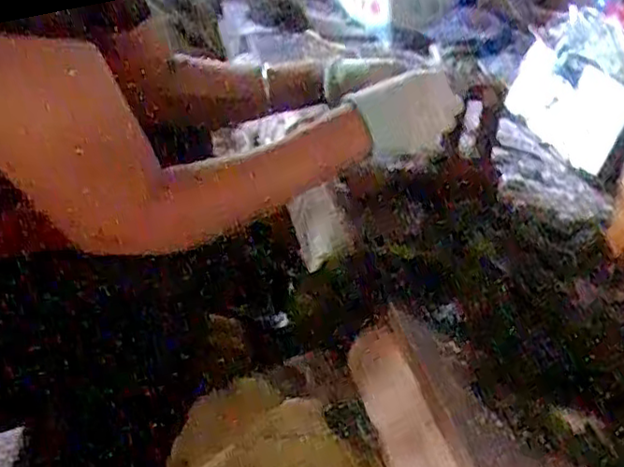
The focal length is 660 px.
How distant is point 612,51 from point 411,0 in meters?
0.619

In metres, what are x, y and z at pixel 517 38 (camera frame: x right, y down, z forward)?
(0.417, -0.395, 1.325)

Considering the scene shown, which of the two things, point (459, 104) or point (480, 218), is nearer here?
point (459, 104)

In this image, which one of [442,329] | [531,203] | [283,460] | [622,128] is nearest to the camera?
[283,460]

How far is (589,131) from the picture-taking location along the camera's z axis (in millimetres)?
943

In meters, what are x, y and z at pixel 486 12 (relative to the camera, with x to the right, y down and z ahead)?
(0.346, -0.440, 1.304)

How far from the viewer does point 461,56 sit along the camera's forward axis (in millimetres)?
1391

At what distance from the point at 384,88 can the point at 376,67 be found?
0.456ft

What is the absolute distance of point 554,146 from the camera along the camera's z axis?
986mm

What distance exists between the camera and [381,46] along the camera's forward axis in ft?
5.150

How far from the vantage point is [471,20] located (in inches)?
51.71

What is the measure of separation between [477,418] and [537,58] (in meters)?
0.770

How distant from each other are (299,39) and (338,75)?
66.6cm

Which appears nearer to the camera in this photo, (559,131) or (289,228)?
(289,228)

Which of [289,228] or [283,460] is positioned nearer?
[283,460]

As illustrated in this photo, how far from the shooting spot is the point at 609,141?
35.87 inches

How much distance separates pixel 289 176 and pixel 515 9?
85.9 centimetres

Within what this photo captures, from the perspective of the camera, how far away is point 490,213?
33.20 inches

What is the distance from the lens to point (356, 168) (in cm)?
73.1

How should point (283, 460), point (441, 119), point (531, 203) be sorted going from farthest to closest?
point (531, 203) > point (441, 119) > point (283, 460)

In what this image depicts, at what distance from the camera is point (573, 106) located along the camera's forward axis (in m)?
0.985

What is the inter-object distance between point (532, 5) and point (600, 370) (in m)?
0.952

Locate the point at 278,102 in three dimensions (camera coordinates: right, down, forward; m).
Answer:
(-0.047, -0.183, 0.929)
